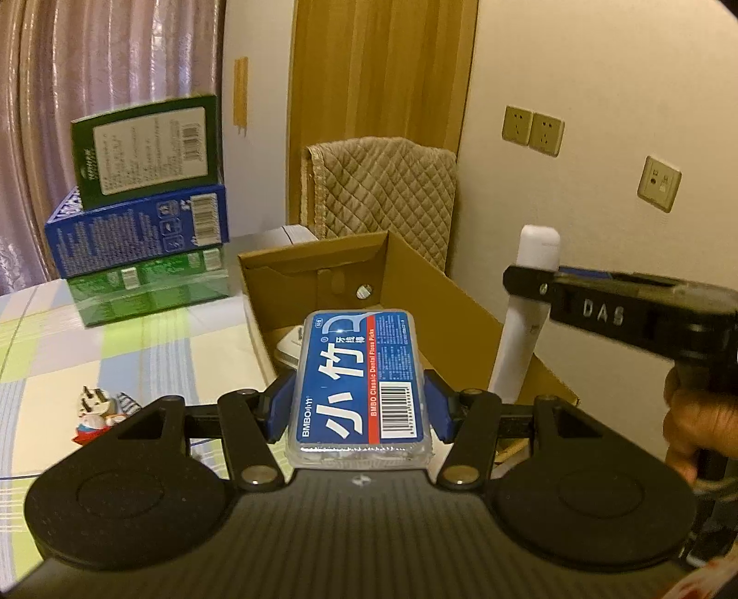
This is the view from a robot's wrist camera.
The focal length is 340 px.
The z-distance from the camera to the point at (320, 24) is fifty-three centimetres.
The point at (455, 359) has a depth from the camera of forty centimetres.
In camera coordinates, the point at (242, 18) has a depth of seventy-seven centimetres.
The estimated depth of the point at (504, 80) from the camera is seventy centimetres.
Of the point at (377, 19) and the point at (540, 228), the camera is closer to the point at (540, 228).
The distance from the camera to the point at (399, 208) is eighty-one centimetres.
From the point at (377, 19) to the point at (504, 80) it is thirty-six centimetres.
